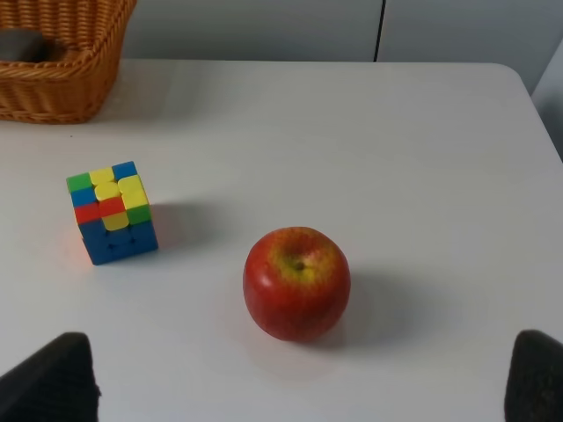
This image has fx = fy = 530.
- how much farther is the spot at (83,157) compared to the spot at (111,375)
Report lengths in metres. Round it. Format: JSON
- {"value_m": 0.15}
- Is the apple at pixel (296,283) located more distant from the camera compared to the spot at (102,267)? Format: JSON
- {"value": false}
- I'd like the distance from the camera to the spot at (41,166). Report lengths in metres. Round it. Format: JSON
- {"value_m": 0.52}
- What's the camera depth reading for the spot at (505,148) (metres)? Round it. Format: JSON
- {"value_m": 0.54}
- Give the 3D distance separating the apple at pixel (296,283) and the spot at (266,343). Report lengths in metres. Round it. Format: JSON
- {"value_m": 0.07}
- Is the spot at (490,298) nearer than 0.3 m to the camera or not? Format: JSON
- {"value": false}
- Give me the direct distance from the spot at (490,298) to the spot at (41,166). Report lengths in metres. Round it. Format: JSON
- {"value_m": 0.43}
